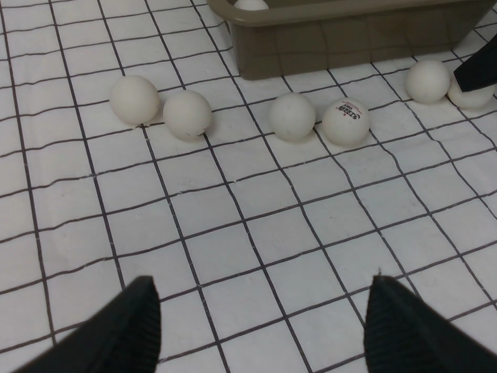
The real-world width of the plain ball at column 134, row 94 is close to 41 mm.
